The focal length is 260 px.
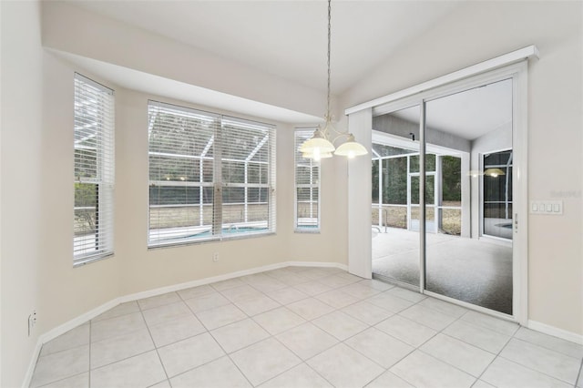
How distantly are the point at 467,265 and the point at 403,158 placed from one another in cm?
161

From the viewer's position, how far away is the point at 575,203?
2.26 meters

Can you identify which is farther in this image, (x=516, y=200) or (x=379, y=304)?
(x=379, y=304)

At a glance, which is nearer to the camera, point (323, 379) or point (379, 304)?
point (323, 379)

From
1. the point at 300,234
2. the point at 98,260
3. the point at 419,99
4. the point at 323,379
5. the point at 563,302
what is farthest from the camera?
the point at 300,234

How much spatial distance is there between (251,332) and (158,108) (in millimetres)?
2935

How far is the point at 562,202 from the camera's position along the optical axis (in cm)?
231

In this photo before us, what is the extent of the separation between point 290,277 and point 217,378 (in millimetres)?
2239

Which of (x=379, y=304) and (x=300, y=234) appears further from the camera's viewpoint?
(x=300, y=234)

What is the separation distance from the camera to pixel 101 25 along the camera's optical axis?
247cm

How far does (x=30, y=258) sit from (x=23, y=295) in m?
0.33

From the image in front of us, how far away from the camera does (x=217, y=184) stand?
12.6ft

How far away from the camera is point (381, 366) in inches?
76.7

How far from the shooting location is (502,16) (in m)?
2.60

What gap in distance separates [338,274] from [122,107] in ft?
12.4

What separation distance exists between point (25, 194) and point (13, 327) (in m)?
0.89

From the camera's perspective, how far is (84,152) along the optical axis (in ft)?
8.89

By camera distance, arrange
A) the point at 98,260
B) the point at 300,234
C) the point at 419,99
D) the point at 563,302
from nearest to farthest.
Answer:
the point at 563,302 → the point at 98,260 → the point at 419,99 → the point at 300,234

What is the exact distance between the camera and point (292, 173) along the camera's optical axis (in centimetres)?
457

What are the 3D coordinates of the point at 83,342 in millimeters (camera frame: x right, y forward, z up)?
(-1842, 2270, -1318)

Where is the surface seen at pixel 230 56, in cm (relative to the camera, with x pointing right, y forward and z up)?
(-78, 324, 174)

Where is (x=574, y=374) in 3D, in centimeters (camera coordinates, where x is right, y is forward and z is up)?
(205, 186, -131)

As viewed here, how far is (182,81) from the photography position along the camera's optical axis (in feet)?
9.62
